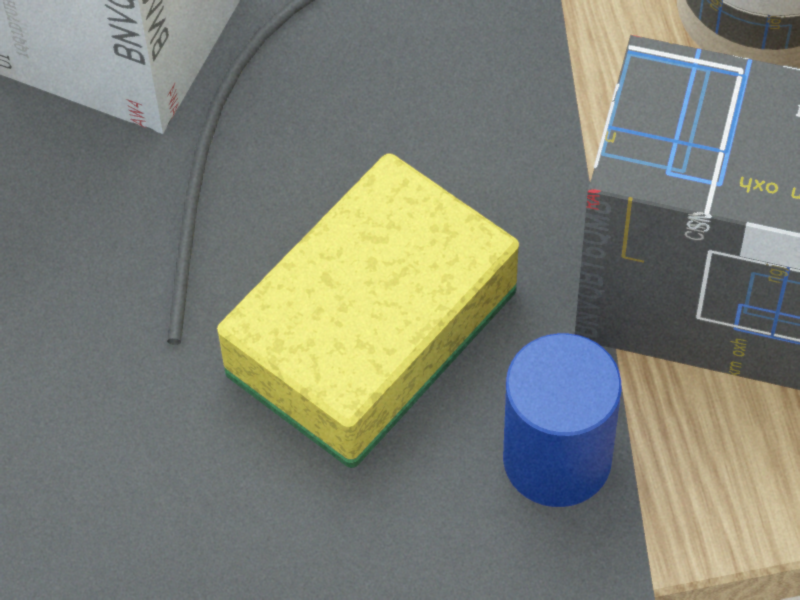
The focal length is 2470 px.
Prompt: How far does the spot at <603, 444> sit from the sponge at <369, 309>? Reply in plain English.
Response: Roughly 9.4 centimeters in a straight line.

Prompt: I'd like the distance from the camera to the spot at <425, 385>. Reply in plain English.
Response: About 85.7 centimeters from the camera.

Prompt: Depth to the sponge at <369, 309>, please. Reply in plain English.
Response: I'd estimate 83.8 centimeters.

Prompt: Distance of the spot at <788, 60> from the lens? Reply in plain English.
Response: 92.0 centimeters from the camera.

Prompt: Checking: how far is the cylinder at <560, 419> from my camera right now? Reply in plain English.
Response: 79.2 centimeters, roughly.

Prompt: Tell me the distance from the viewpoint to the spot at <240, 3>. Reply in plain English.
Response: Estimated at 94.5 centimeters.

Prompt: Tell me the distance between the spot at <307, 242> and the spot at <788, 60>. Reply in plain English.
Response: Looks like 20.2 centimeters.

